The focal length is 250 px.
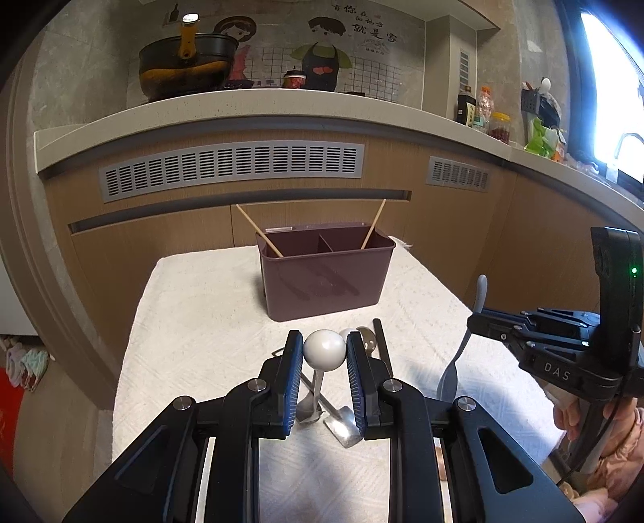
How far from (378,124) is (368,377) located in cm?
54.1

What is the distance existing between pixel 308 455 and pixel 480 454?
0.204 m

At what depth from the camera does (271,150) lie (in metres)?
0.447

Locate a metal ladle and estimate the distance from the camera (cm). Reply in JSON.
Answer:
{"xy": [324, 349], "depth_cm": 10.7}

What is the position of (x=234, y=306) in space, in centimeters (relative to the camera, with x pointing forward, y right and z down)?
(36.2, -13.6, 5.2)

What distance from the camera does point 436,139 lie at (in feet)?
1.732

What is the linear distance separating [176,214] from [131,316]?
338 millimetres

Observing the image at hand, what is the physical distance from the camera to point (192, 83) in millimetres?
443

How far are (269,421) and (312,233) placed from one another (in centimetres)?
32.5

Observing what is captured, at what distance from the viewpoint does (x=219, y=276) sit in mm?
425

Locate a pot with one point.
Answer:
[185, 68]

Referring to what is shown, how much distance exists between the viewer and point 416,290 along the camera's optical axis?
0.431 m

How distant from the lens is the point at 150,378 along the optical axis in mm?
230

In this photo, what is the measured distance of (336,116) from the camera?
42.5cm

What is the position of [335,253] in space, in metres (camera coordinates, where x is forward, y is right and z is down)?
(0.310, 0.016, -0.023)

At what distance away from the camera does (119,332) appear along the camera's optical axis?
1.760 feet

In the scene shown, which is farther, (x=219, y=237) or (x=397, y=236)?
(x=397, y=236)

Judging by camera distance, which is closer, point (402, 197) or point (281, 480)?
point (281, 480)

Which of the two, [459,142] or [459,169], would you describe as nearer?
[459,142]

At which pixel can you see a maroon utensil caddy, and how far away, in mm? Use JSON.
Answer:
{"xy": [325, 276], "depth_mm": 326}

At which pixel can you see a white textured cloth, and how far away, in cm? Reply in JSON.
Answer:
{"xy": [201, 321], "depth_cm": 32.7}
